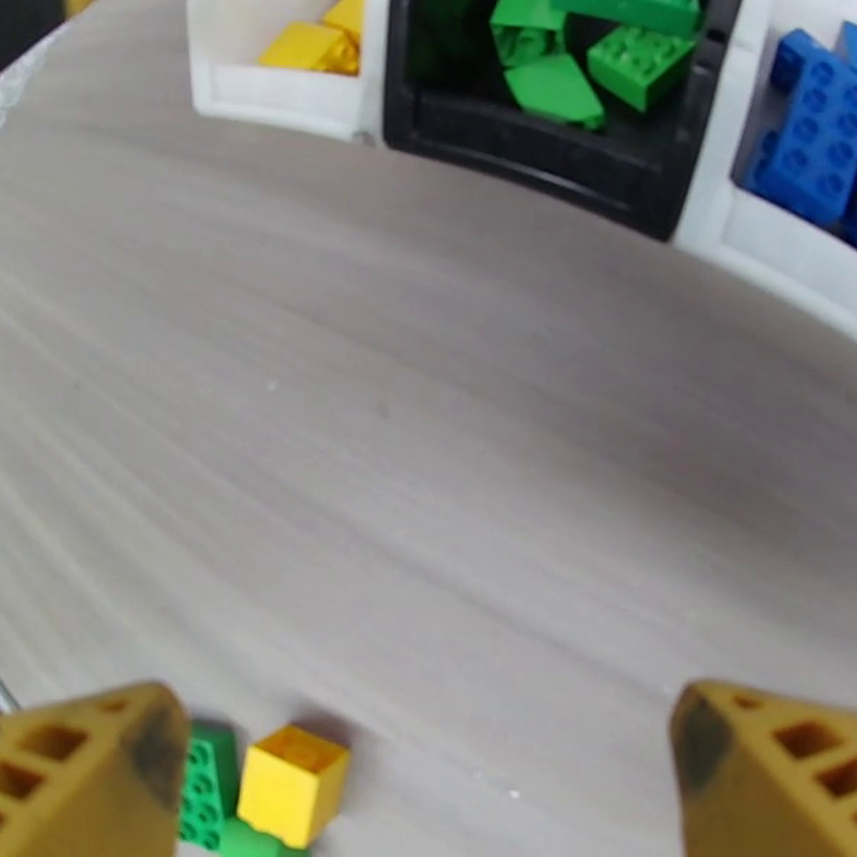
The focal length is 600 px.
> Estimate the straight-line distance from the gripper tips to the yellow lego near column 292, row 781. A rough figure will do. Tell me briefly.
roughly 0.14 m
